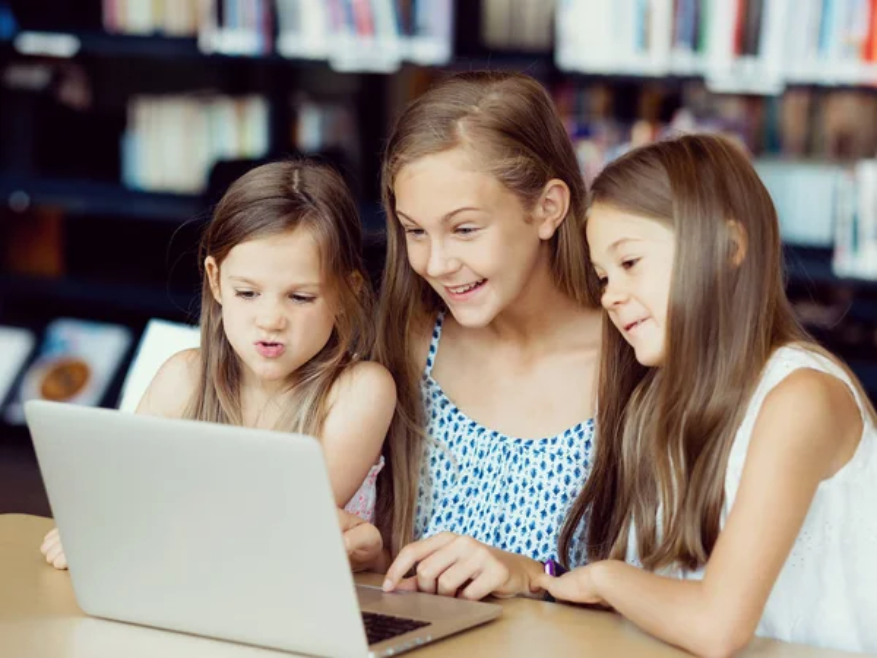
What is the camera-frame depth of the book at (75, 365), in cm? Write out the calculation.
Edge pixels: (76, 319), (20, 424)
Real size across the view ≈ 25.5 cm
Size in pixels = √((76 − 20)² + (424 − 319)²) = 119 px
Focal length ≈ 2200 px
Depth = focal length × real size / size in pixels = 2200 × 25.5 / 119 = 471.4 cm
